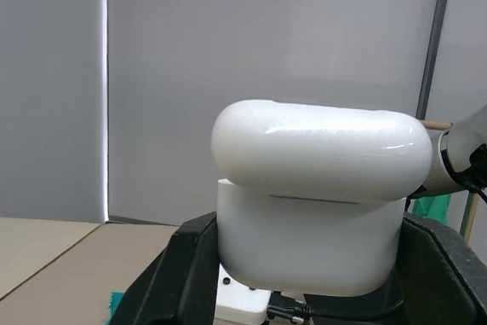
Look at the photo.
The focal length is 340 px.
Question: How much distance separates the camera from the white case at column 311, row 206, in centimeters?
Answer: ~8.6 centimeters.

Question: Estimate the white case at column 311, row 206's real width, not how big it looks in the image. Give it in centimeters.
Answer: ~4.8 centimeters.

